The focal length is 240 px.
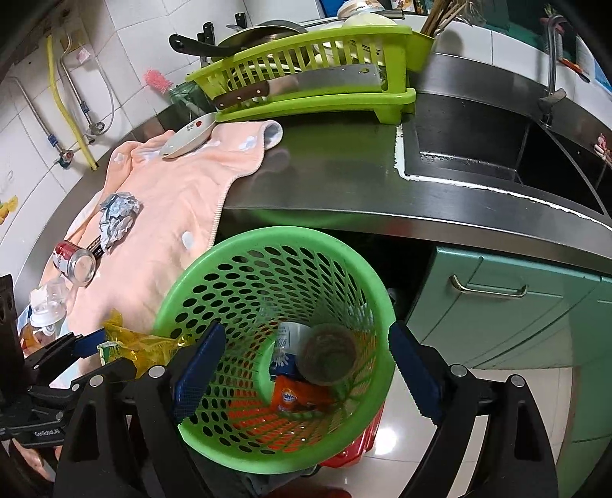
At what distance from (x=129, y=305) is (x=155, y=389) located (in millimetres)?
239

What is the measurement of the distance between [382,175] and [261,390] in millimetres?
409

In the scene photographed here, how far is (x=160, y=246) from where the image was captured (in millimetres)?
273

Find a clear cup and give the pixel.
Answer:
(327, 354)

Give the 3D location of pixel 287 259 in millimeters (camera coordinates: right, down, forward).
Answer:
(-22, -1, 307)

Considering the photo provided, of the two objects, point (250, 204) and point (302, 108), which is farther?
point (302, 108)

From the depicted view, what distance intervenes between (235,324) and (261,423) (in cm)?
16.3

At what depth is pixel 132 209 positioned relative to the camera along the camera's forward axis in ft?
1.065

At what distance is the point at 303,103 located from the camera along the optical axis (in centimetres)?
32.9

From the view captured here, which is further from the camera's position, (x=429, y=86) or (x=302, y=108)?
(x=429, y=86)

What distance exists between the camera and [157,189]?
1.243ft

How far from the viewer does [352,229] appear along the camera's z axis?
0.840ft

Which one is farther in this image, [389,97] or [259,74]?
[259,74]

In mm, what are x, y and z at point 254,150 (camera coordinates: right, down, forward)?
(-77, -169, 330)

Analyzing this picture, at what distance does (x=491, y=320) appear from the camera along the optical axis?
1.038 feet

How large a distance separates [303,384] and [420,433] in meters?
0.599

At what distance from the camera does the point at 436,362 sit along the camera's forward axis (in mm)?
75

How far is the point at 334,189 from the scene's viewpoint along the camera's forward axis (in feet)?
0.865
